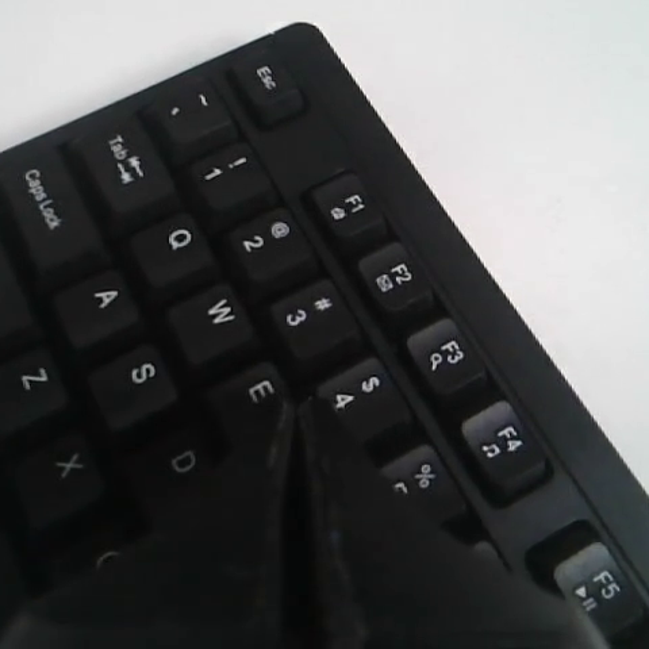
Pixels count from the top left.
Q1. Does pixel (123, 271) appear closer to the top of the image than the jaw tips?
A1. Yes.

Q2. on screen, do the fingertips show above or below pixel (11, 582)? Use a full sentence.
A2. In the photo, the fingertips are above pixel (11, 582).

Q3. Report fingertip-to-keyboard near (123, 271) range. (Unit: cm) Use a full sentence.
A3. The distance from the fingertips to the keyboard near (123, 271) is 5.8 centimeters.

